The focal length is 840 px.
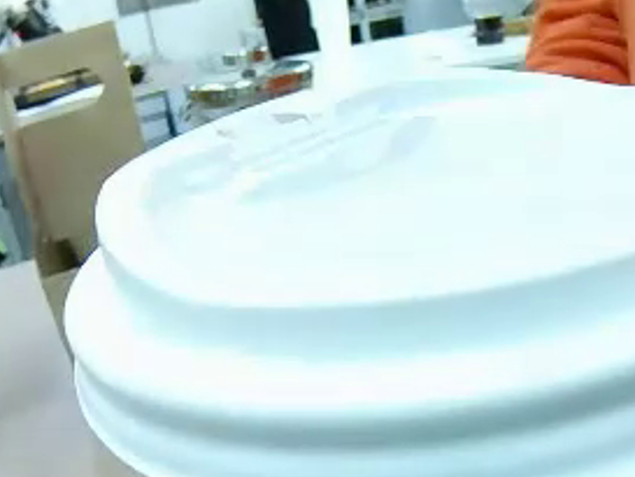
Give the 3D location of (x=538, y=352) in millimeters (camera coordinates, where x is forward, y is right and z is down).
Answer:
(60, 16, 8)

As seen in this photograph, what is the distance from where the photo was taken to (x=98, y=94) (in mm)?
545

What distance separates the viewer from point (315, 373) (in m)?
0.064

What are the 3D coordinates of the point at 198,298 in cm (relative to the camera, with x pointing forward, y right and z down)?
(6.8, -1.0, 0.5)

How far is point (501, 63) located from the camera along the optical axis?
1.543 metres

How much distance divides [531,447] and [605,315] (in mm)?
11

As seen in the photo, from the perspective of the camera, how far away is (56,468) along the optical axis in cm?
46.0

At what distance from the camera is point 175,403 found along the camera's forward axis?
6.8 cm

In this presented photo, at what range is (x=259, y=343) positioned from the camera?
66 mm

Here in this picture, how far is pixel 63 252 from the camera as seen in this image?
1.831 ft

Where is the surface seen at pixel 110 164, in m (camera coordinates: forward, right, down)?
(0.557, -0.139, -0.050)

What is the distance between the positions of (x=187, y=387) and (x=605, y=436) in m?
0.033

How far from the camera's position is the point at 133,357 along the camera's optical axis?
0.073 m

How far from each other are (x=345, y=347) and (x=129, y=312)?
2.4 cm

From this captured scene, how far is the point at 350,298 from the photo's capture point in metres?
0.062

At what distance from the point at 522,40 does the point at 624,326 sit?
5.931ft
